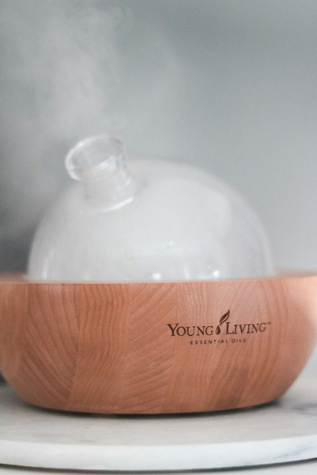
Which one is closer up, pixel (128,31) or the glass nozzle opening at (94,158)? glass nozzle opening at (94,158)
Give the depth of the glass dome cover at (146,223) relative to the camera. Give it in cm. 42.0
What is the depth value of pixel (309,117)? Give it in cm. 59.3
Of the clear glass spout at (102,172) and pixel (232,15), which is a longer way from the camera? pixel (232,15)
